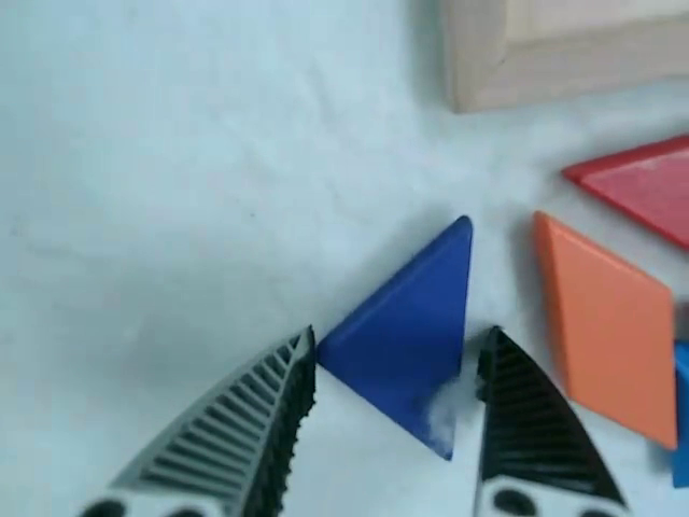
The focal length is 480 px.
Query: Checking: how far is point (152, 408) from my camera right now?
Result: 134 mm from the camera.
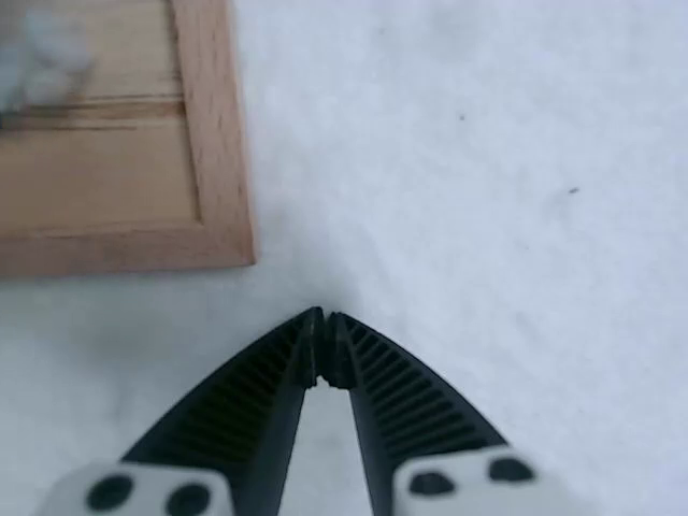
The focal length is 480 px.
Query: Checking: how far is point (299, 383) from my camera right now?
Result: 109 mm from the camera.
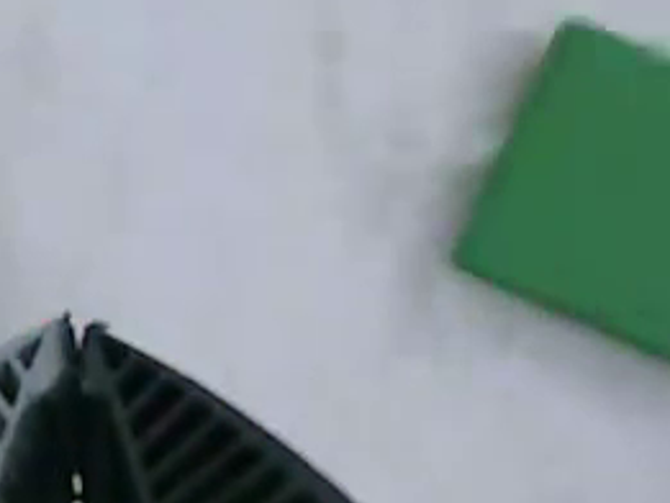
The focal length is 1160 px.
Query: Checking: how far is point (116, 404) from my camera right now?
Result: 112 mm from the camera.
